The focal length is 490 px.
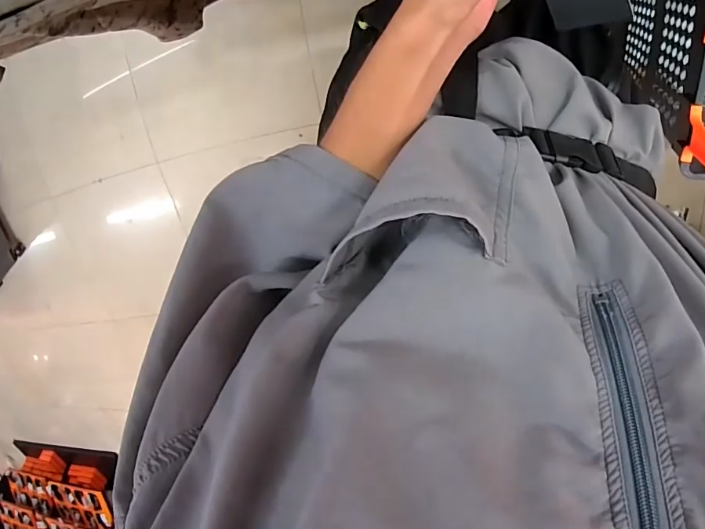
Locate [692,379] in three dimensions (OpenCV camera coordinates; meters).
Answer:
(0.134, 0.049, 0.156)

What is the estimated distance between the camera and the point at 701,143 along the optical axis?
59.4 cm

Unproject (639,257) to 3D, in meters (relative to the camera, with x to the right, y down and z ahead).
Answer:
(0.143, -0.003, 0.212)

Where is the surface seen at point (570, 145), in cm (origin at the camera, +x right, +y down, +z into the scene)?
(14.7, -8.3, 30.2)

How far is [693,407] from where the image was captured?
0.493 ft

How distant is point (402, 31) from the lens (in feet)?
0.77

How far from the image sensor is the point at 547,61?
0.30 meters

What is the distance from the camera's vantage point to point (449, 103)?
30.7 cm

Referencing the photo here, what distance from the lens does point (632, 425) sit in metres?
0.16

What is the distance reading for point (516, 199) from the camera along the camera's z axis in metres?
0.24

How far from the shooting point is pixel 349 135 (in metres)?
0.28

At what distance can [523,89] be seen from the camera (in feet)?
0.97
